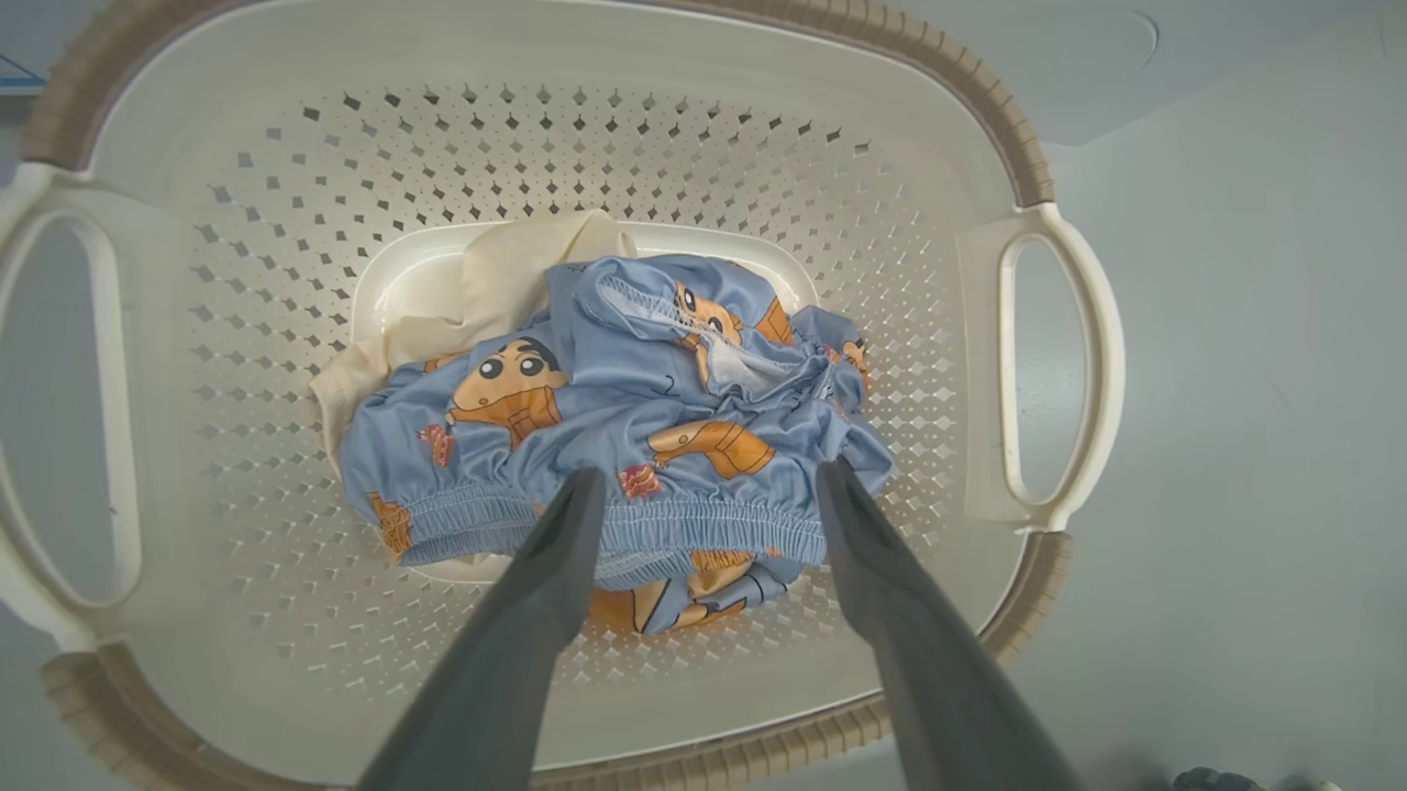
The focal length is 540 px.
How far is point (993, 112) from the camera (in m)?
0.162
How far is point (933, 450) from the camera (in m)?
0.210
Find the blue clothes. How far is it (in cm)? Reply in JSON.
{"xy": [661, 419], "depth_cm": 17.0}
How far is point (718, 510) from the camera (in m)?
0.171
